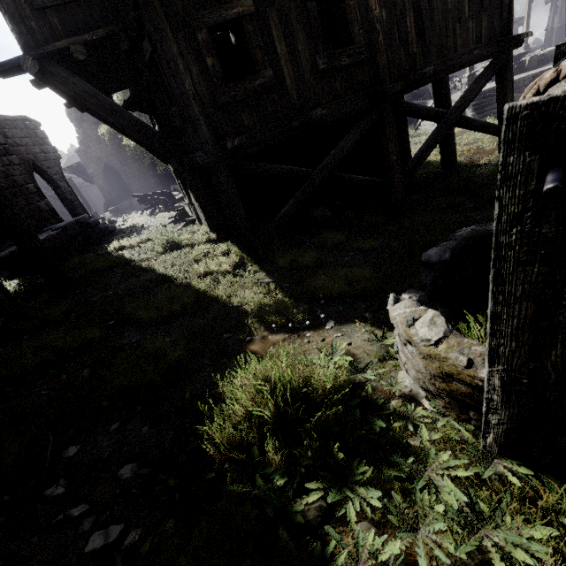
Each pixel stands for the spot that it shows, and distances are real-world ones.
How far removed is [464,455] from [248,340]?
2261mm

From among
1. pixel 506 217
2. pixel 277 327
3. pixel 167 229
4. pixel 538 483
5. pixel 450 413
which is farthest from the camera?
pixel 167 229

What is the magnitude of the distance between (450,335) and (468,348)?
0.13 meters

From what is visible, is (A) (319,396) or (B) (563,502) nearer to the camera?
(B) (563,502)

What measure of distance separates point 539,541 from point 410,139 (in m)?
23.0

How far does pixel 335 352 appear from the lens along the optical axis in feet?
9.11

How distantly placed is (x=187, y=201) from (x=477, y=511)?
42.1 ft

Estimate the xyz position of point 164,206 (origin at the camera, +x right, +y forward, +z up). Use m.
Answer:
(-7.14, 17.11, 4.62)

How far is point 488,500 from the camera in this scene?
4.81 ft

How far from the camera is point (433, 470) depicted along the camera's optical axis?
1.60 m

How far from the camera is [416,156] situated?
8.09m

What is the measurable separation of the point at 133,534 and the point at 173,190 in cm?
1961

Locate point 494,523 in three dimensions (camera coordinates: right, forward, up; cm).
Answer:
(100, 133, -113)

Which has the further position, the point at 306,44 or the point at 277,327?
the point at 306,44

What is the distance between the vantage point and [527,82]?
17234 mm

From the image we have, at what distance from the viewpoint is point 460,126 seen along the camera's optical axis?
8.59 metres

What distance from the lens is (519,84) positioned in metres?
17.3

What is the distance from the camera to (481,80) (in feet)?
26.7

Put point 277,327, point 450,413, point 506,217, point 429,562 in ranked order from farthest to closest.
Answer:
point 277,327, point 450,413, point 429,562, point 506,217

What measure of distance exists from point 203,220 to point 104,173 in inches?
1061

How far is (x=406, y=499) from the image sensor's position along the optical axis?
1528 mm

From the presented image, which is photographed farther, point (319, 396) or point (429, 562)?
point (319, 396)

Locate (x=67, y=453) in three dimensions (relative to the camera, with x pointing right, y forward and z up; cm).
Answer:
(-166, 219, -131)
